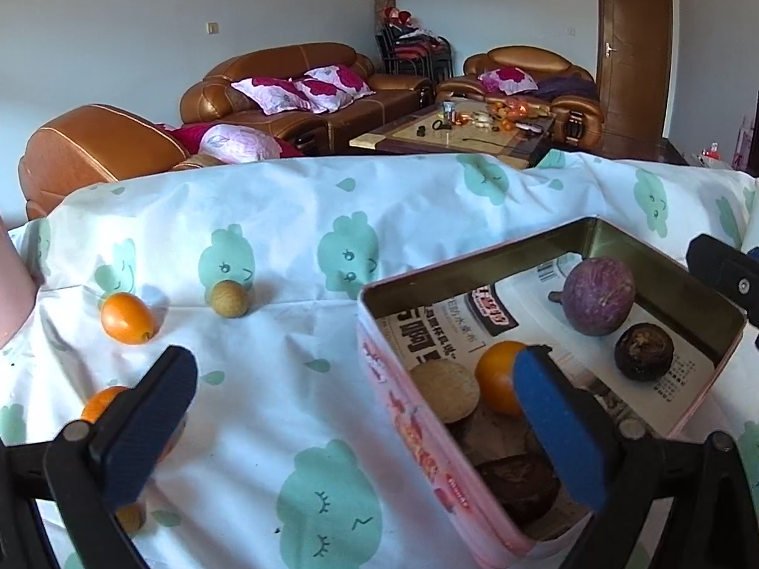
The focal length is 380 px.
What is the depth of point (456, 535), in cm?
11.5
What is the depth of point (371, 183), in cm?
28.3
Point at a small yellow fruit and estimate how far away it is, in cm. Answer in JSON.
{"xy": [231, 302], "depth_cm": 23.7}
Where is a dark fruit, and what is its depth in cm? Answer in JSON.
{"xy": [645, 349], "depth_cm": 15.9}
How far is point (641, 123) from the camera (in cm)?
321.6
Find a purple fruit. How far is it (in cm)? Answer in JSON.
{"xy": [598, 296], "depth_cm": 17.9}
